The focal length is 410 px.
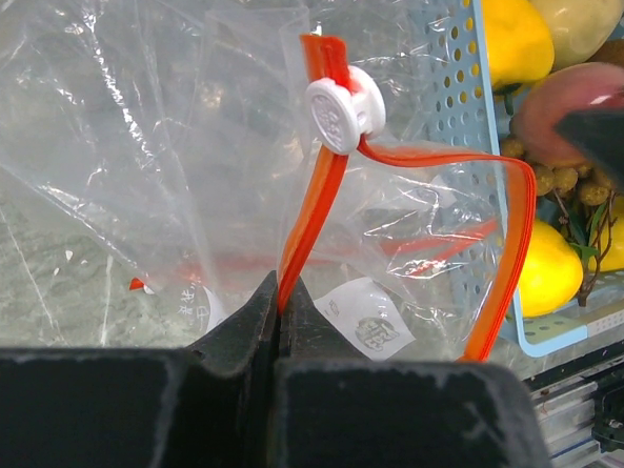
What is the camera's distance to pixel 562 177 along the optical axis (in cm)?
30.8

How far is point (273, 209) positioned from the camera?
0.975ft

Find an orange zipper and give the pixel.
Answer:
(315, 203)

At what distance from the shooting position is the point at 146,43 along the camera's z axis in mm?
271

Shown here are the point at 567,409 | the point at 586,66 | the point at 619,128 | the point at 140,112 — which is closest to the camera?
the point at 619,128

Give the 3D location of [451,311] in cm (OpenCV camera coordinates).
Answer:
(12.1, 6.7, 35.8)

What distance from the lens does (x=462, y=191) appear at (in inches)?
12.54

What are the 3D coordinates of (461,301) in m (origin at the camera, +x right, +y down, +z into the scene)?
(0.127, 0.057, 0.352)

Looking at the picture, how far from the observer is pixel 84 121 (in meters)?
0.262

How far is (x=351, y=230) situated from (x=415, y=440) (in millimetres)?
292

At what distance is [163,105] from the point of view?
0.911 ft

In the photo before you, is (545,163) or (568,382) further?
(568,382)

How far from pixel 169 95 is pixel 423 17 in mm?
198

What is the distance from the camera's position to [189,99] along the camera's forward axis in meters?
0.283

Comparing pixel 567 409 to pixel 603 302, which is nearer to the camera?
pixel 603 302

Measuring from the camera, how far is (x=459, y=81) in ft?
0.948

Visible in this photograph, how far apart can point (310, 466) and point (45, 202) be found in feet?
0.943
